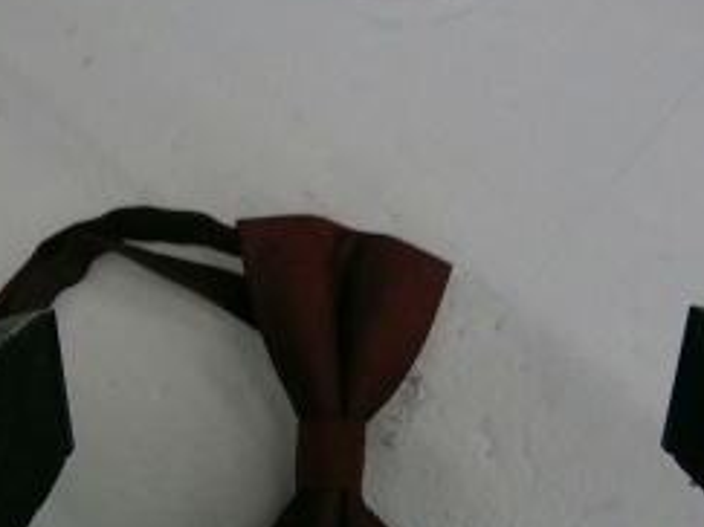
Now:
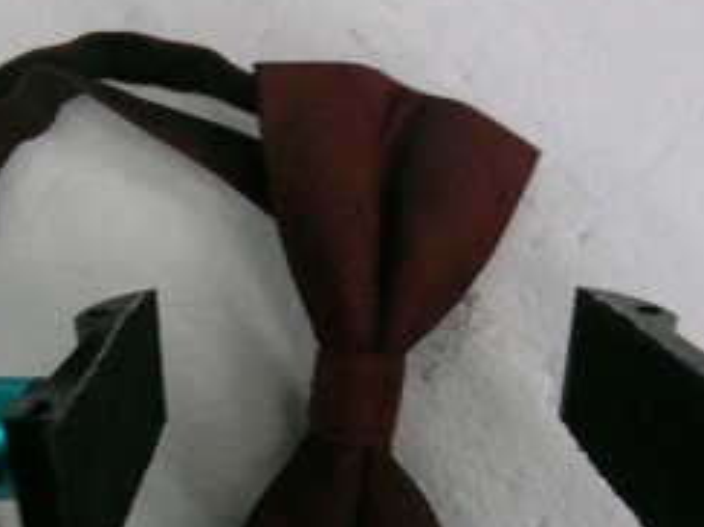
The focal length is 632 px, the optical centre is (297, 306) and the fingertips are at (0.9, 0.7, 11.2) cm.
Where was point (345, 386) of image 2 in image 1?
[320, 444]
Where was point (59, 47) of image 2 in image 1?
[94, 220]
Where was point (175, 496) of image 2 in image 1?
out of view
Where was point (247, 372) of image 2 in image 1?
[245, 451]
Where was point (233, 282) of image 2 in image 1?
[229, 382]
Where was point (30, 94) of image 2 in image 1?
[72, 253]
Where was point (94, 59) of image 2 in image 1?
[118, 226]
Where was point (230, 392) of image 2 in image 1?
[233, 468]
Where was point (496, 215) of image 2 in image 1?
[424, 313]
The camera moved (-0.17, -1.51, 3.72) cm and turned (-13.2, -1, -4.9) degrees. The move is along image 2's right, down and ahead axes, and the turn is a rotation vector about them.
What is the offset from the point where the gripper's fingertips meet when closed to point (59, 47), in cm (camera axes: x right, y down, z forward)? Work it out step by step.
Match in image 1: (94, 220)
Lens distortion: small
With the camera's turn undone = (94, 220) rotated by (13.2, 1, 4.9) degrees = (109, 47)
Shift in x = 109 - 59 = 50 px
Pixels from centre = 109 - 297 = -188 px
Depth = (focal length × move right - pixels from centre × move ahead) / shift = (632 × (-0.17) - (-188) × 3.72) / 50 = (-107.44 - (-699.36)) / 50 = 591.92 / 50 = 11.8 cm
Right of the camera = (x - centre x) × depth / focal length = (59 - 297) × 11.8 / 632 = -4.4 cm
Down from the camera = (y - centre y) × depth / focal length = (47 - 306) × 11.8 / 632 = -4.8 cm
From the fingertips = (right, down, depth) - fingertips = (-4.4, -4.8, 11.8) - (0.9, 0.7, 11.2) = (-5.3, -5.5, 0.6) cm
Between the fingers? no
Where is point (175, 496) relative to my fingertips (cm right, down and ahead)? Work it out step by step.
Match in image 1: out of view, so can't triangulate
Depth by eye ≈ 12.4 cm
Right of the camera = (x - centre x) × depth / focal length = (175 - 297) × 12.4 / 632 = -2.4 cm
Down from the camera = (y - centre y) × depth / focal length = (496 - 306) × 12.4 / 632 = 3.7 cm
From the fingertips = (right, down, depth) - fingertips = (-2.4, 3.7, 12.4) - (0.9, 0.7, 11.2) = (-3.3, 3.0, 1.2) cm
Between the fingers? no
